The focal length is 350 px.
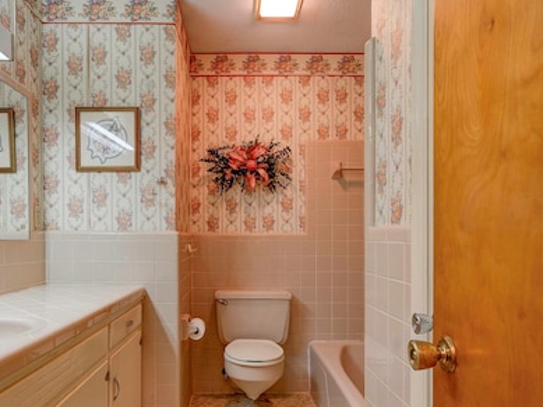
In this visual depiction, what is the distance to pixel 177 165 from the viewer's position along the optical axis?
199cm

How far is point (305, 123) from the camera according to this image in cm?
266

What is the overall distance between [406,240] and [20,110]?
6.07 ft

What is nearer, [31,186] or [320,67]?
[31,186]

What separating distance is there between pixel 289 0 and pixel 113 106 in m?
1.14

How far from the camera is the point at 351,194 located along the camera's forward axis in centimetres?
261

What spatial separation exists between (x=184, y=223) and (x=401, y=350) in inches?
64.5

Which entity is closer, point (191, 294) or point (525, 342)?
point (525, 342)

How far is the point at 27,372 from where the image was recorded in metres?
0.74

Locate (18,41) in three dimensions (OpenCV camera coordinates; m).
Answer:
(-1.26, -0.79, 1.73)

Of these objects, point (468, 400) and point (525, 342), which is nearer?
point (525, 342)

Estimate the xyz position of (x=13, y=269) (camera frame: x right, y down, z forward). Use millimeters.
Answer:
(-1226, 317, 1533)

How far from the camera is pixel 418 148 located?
0.81m

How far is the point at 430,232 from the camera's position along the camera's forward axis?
0.77 m

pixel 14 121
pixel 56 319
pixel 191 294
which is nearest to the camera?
pixel 56 319

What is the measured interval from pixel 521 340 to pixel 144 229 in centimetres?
175

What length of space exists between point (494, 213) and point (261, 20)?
2084 mm

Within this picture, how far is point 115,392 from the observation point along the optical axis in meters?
1.32

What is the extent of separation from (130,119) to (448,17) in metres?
1.65

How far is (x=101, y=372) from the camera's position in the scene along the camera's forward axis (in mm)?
1187

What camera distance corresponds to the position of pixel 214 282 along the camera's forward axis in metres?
2.45

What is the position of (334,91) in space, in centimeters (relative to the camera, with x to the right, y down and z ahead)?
(44, -80, 268)

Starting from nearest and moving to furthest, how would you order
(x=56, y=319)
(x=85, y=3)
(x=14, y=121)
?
(x=56, y=319) < (x=14, y=121) < (x=85, y=3)
